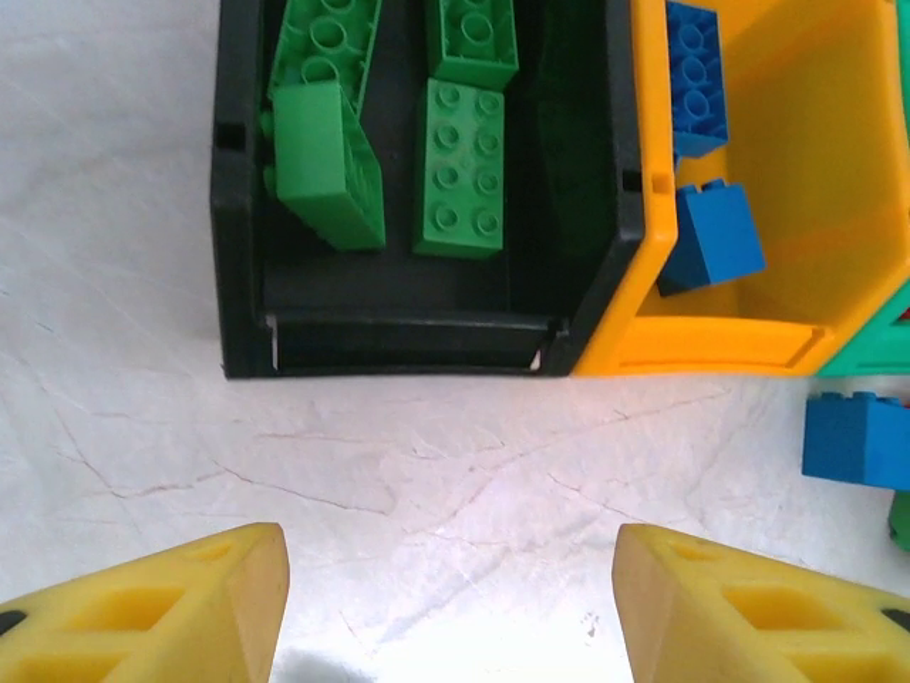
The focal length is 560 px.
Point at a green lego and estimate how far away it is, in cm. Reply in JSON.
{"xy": [327, 167], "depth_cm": 14.9}
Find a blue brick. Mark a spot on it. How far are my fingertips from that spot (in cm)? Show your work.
Where the fingertips would meet: at (451, 554), depth ≈ 9.3 cm
Blue brick: at (718, 245), depth ≈ 23.0 cm
Ahead = object depth - fingertip depth = 23.0 - 9.3 = 13.7 cm
Right of the fingertips ≈ 11.2 cm
Down from the fingertips ≈ -7.6 cm
Straight-line distance = sqrt(ahead^2 + right^2 + down^2) = sqrt(13.7^2 + 11.2^2 + (-7.6)^2) = 19.3 cm
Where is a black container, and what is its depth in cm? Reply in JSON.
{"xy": [307, 309], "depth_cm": 16.7}
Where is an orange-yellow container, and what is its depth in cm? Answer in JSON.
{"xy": [816, 150], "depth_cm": 23.3}
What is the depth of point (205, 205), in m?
0.202
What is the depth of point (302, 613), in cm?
19.9
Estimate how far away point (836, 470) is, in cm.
26.3
